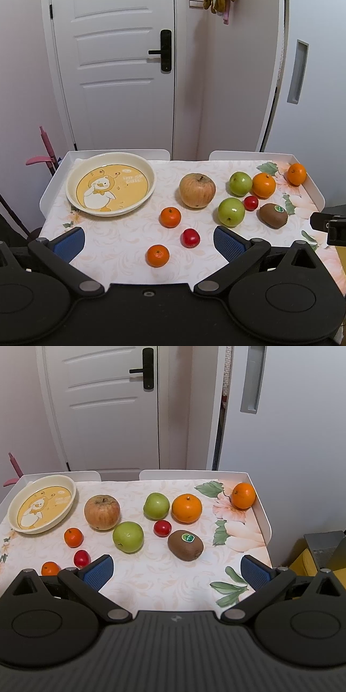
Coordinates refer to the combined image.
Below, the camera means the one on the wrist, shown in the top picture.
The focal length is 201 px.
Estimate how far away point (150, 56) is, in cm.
104.7
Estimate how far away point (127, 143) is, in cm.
148.0
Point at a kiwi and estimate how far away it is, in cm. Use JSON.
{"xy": [273, 215], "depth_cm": 33.8}
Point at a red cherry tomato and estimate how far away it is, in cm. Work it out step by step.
Position in the image: (190, 238)
Edge pixels: (182, 246), (197, 232)
Size in pixels = sqrt((197 - 182)**2 + (246 - 232)**2) = 21 px
Real size ~ 3.4 cm
Distance = focal length * real size / size in pixels = 201 * 3.4 / 21 = 32.5 cm
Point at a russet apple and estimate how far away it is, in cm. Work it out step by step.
Position in the image: (197, 190)
Edge pixels: (178, 190), (216, 191)
Size in pixels = sqrt((216 - 178)**2 + (191 - 190)**2) = 38 px
Real size ~ 7.2 cm
Distance = focal length * real size / size in pixels = 201 * 7.2 / 38 = 38.1 cm
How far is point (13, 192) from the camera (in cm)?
84.4
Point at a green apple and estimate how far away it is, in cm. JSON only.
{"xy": [231, 211], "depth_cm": 34.0}
